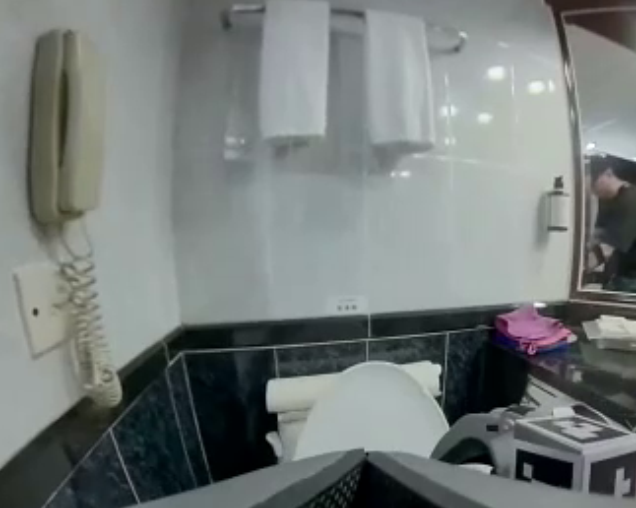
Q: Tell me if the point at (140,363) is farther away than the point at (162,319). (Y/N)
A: N
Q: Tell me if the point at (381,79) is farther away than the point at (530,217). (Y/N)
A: N
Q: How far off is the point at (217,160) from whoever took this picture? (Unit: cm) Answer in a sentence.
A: That's 68.7 cm.
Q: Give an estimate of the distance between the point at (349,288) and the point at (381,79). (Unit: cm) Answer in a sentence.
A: The distance is about 49.2 cm.
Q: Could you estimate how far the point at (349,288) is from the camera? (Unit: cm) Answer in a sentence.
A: It's roughly 71.8 cm from the lens.
